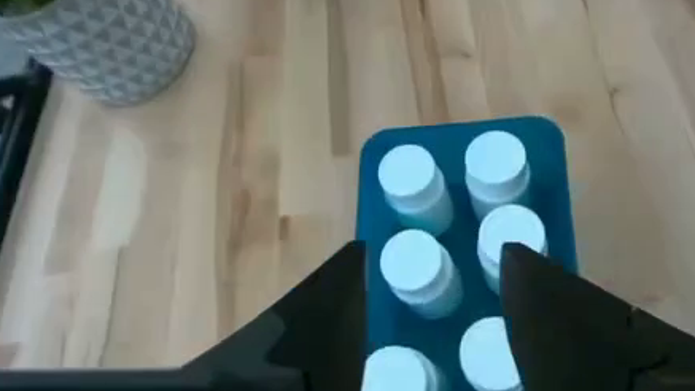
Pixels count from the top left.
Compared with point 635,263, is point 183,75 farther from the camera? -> Yes
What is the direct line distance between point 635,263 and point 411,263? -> The distance is about 15.5 cm.
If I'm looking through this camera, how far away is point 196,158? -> I'd say 47.2 cm.
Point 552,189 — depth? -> About 31.1 cm from the camera.
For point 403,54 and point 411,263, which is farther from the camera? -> That's point 403,54.
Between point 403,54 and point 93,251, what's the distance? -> ~31.9 cm
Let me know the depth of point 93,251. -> About 46.2 cm from the camera.
